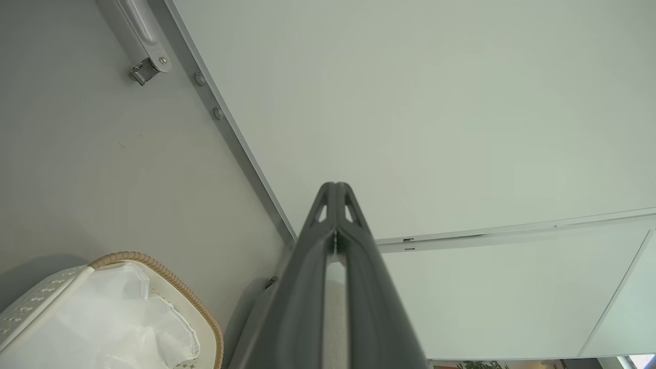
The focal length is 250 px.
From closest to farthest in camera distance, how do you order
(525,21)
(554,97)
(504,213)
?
(525,21), (554,97), (504,213)

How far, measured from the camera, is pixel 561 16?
42.0cm

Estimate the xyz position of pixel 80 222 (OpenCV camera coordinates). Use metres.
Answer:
(-0.378, 0.071, 0.365)

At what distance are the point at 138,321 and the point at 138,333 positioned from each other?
0.02 m

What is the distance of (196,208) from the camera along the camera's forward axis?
1.896 feet

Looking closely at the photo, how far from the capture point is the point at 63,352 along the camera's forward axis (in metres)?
0.29

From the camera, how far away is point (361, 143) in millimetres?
663

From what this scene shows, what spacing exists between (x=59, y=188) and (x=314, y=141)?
1.646ft

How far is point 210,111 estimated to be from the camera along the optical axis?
67.0 centimetres

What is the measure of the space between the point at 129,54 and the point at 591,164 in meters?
1.05

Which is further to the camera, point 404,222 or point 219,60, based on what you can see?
point 404,222

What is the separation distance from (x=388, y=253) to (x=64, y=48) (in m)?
0.94

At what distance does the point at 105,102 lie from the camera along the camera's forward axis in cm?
42.8

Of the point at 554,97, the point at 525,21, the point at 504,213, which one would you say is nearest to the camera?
the point at 525,21

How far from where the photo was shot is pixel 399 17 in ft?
1.57

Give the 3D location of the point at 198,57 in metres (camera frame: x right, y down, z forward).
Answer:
(-0.309, -0.287, 0.591)

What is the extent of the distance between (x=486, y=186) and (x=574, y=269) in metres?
0.48

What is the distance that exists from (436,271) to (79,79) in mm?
1074

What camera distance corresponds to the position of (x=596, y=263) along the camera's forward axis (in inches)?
29.64

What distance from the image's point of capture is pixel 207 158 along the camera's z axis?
632mm

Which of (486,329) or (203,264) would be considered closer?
(203,264)

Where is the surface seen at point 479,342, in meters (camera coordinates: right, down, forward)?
(0.710, 0.772, 1.128)

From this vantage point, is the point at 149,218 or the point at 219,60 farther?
the point at 219,60
